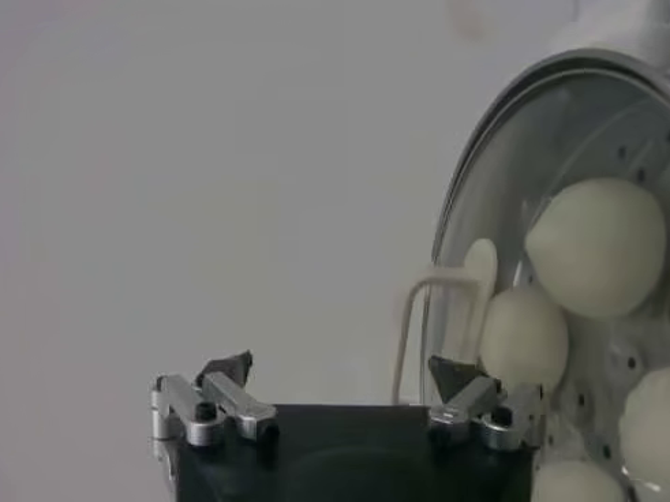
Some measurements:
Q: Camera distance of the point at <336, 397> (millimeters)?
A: 558
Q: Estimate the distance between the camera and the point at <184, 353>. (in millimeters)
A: 536
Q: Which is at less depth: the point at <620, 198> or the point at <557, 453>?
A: point at <620, 198>
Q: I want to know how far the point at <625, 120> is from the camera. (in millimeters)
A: 260
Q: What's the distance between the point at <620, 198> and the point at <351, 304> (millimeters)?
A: 342
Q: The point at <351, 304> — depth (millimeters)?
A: 551
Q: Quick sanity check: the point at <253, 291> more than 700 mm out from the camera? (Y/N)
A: N
